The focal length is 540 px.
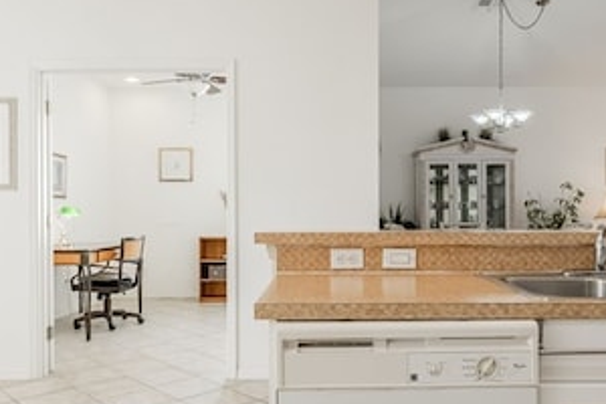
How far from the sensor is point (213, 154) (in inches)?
272

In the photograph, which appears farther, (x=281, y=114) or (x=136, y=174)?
(x=136, y=174)

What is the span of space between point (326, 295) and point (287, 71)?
235 centimetres

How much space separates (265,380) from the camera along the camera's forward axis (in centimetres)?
343

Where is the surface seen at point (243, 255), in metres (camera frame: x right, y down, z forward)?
(-0.37, 0.34, 3.48)

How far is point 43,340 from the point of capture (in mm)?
3633

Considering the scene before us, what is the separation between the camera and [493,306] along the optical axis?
1253 mm

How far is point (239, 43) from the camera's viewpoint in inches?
138

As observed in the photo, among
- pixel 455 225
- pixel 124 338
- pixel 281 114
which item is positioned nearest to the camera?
pixel 281 114

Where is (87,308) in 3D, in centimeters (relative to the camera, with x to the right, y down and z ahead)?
(-181, 90, 473)

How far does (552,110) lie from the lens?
21.7 ft

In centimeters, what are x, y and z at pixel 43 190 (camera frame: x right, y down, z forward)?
(-168, -7, 367)

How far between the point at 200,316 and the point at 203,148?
224 centimetres

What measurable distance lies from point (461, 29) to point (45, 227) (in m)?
4.29

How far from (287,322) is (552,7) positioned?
16.7ft

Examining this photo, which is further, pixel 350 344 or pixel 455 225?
pixel 455 225

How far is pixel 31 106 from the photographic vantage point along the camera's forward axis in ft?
11.8

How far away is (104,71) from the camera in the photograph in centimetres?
356

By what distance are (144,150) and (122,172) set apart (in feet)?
1.27

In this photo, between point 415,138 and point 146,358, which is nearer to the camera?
point 146,358

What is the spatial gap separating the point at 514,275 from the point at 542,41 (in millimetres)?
4791

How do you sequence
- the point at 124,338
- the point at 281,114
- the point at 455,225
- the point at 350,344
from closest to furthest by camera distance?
the point at 350,344 < the point at 281,114 < the point at 124,338 < the point at 455,225

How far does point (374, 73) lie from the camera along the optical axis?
3421 millimetres
